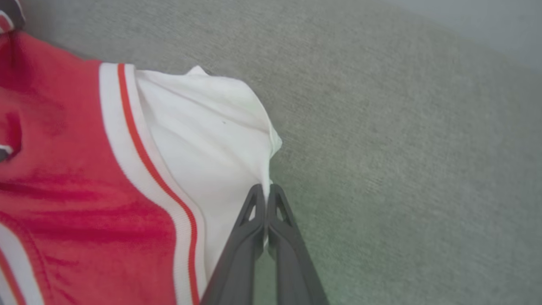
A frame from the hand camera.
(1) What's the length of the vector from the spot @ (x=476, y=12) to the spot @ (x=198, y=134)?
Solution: roughly 0.366 metres
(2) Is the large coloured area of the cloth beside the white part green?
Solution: No, it's red.
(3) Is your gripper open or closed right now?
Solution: Closed, or nearly so.
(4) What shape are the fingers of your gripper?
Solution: They are long and narrow, tapering toward their tips.
